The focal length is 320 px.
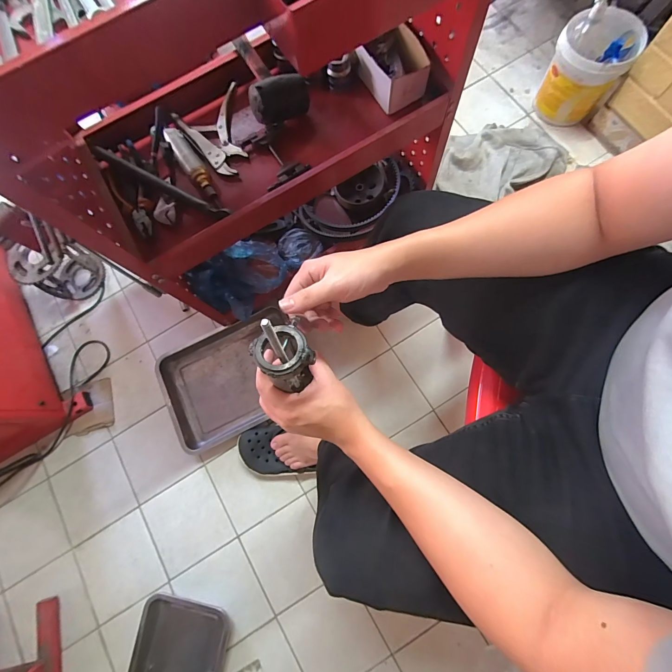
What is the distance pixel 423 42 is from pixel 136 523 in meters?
1.22

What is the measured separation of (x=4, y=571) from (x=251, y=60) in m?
1.30

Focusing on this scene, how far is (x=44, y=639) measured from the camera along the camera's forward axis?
75.3 centimetres

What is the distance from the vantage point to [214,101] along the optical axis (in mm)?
669

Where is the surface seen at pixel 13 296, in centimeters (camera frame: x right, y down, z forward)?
(-90.6, -11.1, 90.8)

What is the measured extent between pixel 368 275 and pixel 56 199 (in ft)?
1.44

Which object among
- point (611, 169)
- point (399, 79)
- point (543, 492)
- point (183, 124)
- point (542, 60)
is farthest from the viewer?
point (542, 60)

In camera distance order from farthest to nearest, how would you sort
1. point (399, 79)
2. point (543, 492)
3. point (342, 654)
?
point (342, 654) > point (399, 79) > point (543, 492)

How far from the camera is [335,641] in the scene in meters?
0.74

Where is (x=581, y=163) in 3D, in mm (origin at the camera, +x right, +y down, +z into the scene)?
(721, -506, 948)

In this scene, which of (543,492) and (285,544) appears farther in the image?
(285,544)

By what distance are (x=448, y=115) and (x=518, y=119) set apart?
24.48 inches

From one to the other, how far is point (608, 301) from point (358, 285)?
267 millimetres

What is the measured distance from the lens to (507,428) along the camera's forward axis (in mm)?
391

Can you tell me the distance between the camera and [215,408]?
2.896 feet

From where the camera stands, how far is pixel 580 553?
0.938 ft

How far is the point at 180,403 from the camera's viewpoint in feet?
2.90

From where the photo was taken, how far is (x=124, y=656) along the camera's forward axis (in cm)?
75.5

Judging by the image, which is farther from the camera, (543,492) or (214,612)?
(214,612)

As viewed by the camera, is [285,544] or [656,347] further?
[285,544]

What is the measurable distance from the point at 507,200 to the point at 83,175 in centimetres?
65.7

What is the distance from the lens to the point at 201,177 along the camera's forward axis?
603 mm

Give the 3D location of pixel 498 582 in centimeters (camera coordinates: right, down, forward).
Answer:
(12.9, 19.6, 25.8)
